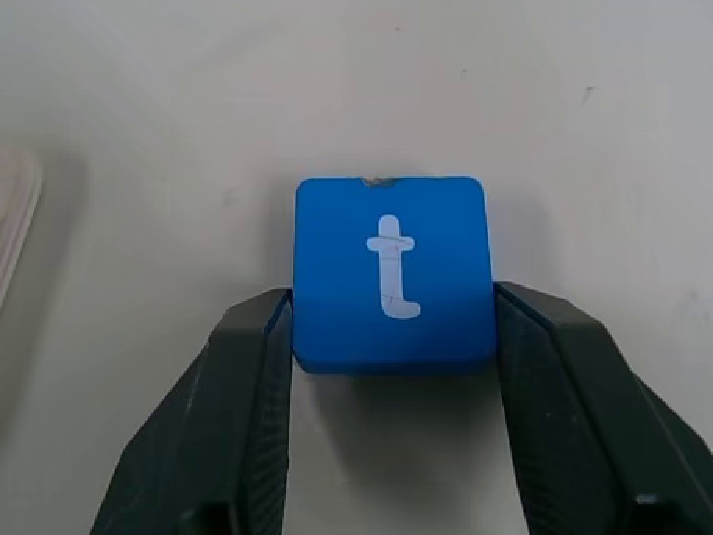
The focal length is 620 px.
Taking depth into account, point [425, 222] and point [431, 269] are 0.3 inches apart.
Point [425, 222] lies at roughly 4.0 inches from the camera.
The range from the camera to point [72, 138] is 5.2 inches.
